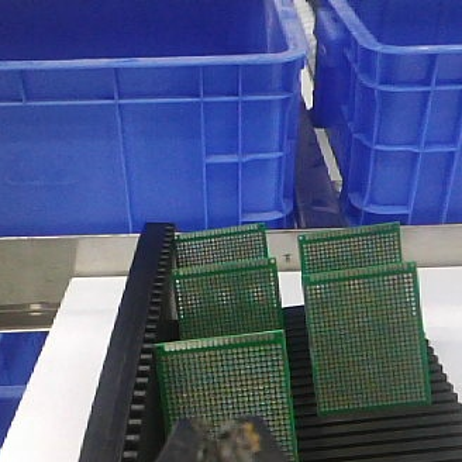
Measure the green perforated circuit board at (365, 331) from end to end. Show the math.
Real span: about 7.4 cm
Edge pixels: (358, 270), (375, 408)
Span in pixels = sqrt((375 - 358)^2 + (408 - 270)^2) = 139 px
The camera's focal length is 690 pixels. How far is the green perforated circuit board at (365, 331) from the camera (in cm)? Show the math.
Depth = focal length * real span / span in pixels = 690 * 7.4 / 139 = 36.7 cm
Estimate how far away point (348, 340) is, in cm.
36.3
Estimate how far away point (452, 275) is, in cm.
57.6
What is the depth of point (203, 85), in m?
0.51
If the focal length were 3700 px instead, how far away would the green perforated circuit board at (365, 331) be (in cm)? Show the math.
Depth = focal length * real span / span in pixels = 3700 * 7.4 / 139 = 197.0 cm
